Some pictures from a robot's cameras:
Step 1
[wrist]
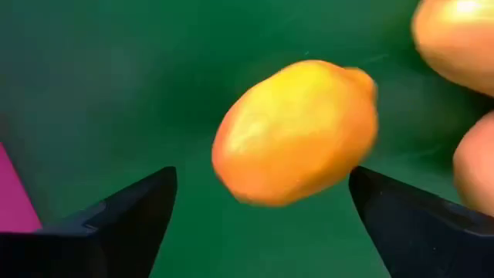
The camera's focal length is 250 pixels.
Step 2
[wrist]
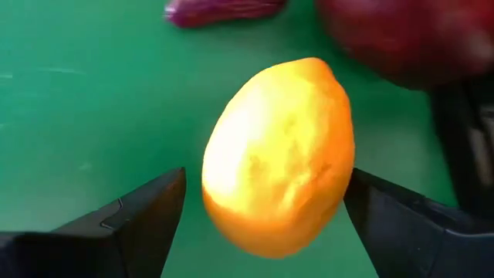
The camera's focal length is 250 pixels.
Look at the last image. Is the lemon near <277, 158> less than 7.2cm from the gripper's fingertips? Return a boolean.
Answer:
True
